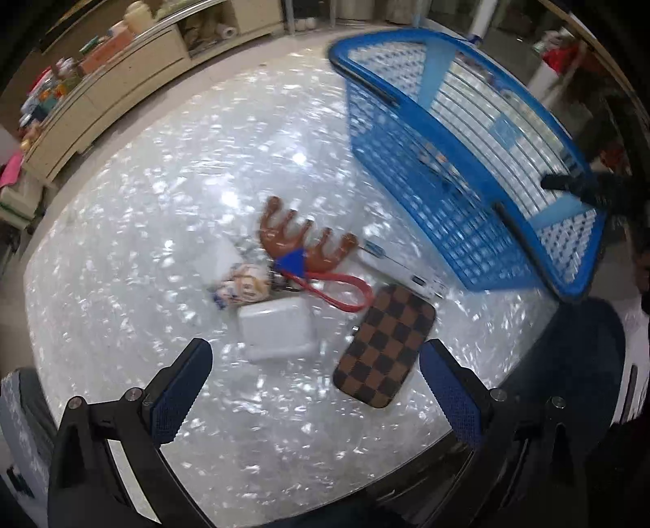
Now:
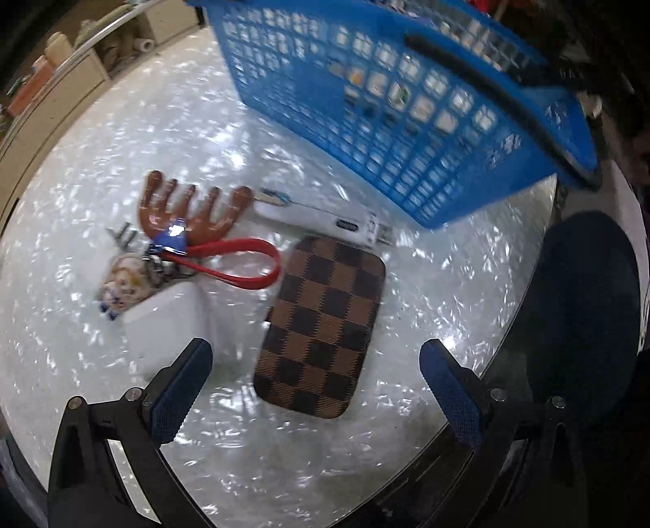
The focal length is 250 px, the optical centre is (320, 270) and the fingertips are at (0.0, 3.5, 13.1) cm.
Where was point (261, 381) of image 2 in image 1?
[340, 374]
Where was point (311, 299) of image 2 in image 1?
[387, 327]
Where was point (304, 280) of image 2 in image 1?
[384, 314]
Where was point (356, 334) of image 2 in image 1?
[408, 356]
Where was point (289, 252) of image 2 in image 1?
[376, 291]
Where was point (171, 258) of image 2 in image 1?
[288, 275]
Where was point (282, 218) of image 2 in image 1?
[376, 266]
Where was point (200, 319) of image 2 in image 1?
[308, 326]
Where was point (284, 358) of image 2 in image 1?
[360, 361]
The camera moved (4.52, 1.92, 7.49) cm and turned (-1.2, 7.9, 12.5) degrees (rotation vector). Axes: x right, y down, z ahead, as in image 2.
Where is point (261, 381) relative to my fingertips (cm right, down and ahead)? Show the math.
Same point in image 1: (340, 374)
Lens distortion: too large to triangulate
Depth ≈ 14.1 cm
Right of the camera ≈ -3.6 cm
Down from the camera ≈ 6.9 cm
From the fingertips = (right, down, depth) - fingertips = (-3.6, 6.9, 14.1) - (0.0, 3.5, 13.1) = (-3.6, 3.4, 1.0) cm
Is that point where the fingertips would close? no
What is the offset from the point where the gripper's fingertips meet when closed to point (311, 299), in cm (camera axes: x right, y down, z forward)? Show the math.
Same point in image 1: (387, 327)
Lens distortion: too large to triangulate
Depth ≈ 15.3 cm
Right of the camera = (x - centre x) * depth / focal length = (311 - 320) * 15.3 / 250 = -0.6 cm
Down from the camera = (y - centre y) * depth / focal length = (299 - 270) * 15.3 / 250 = 1.8 cm
From the fingertips = (right, down, depth) - fingertips = (-0.6, 1.8, 15.3) - (0.0, 3.5, 13.1) = (-0.6, -1.7, 2.2) cm
Is that point where the fingertips would close? no
